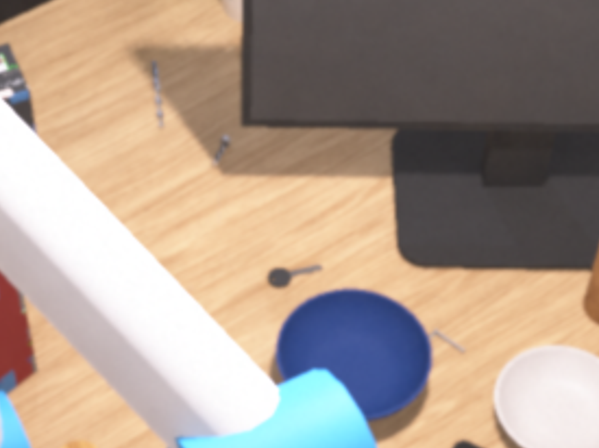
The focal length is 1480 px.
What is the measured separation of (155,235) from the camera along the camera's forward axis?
1.357 m

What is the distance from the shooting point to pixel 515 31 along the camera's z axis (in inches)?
48.20

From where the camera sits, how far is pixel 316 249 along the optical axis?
1.354 m

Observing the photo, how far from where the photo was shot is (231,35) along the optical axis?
152.3cm

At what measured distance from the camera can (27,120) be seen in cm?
125.7

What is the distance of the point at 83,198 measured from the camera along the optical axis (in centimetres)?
69.9

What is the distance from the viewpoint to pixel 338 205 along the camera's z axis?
1387 millimetres

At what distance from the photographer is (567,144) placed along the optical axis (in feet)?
4.695

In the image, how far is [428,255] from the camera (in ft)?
4.401
